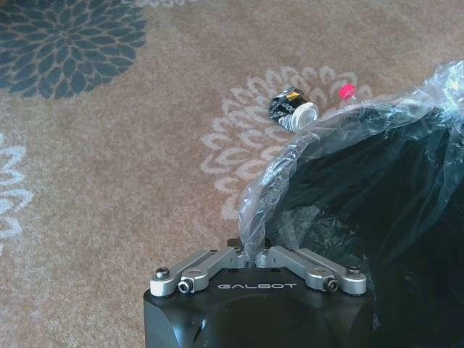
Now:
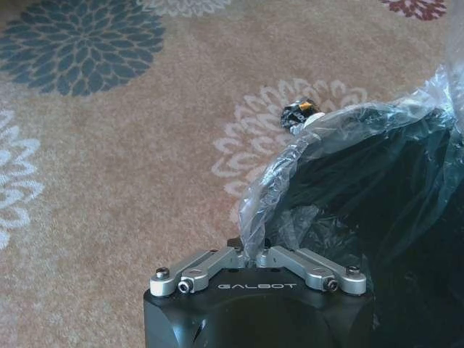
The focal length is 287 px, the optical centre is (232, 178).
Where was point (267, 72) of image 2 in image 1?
[254, 62]
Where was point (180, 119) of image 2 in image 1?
[167, 116]
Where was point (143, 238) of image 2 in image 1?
[136, 240]
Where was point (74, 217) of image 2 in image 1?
[65, 224]
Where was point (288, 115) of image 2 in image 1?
[276, 106]
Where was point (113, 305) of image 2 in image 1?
[110, 309]
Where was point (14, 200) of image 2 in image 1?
[5, 210]
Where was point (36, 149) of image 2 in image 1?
[22, 156]
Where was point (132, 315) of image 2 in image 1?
[129, 317]
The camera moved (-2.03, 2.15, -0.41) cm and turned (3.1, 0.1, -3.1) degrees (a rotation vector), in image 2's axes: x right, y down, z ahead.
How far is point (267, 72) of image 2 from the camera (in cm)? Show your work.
Match in image 1: (254, 62)
Lens distortion: small
Without the rotation = (254, 62) rotated by (-3.1, -0.1, 3.1) degrees = (259, 81)
Disparity in y = 81 − 72 = 9 px, too small to triangulate
Depth by eye ≈ 67.0 cm
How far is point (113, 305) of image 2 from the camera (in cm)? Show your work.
Match in image 1: (110, 309)
Lens distortion: small
Without the rotation = (110, 309) rotated by (-3.1, -0.1, 3.1) degrees = (99, 321)
Disparity in y = 321 − 305 = 16 px
Pixels from centre = 321 − 178 = 143 px
Depth = (focal length × move down − pixels from centre × move ahead) / disparity = (287 × 2.15 − 143 × (-0.41)) / 16 = (617.05 − (-58.63)) / 16 = 675.68 / 16 = 42.2 cm
